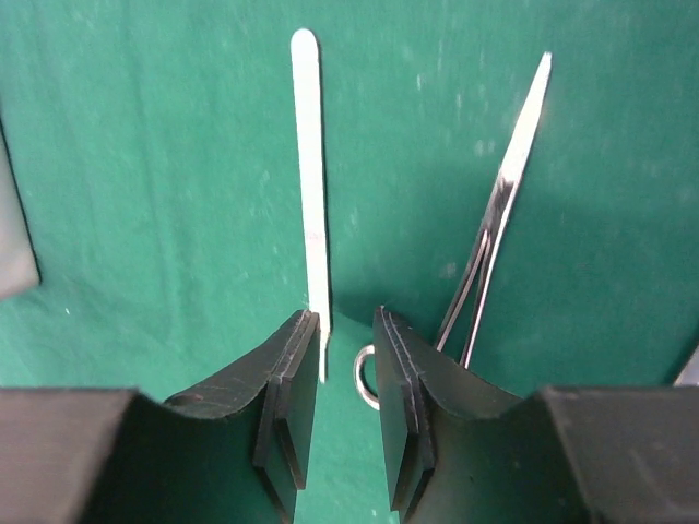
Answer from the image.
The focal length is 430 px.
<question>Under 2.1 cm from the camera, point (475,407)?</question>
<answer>no</answer>
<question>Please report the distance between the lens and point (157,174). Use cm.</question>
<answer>That's 18.2 cm.</answer>
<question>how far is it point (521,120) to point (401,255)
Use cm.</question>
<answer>Looks like 5.3 cm.</answer>
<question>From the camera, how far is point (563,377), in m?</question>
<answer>0.124 m, roughly.</answer>
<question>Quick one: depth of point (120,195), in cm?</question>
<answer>Around 20.1 cm.</answer>
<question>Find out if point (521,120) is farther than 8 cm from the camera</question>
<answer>yes</answer>
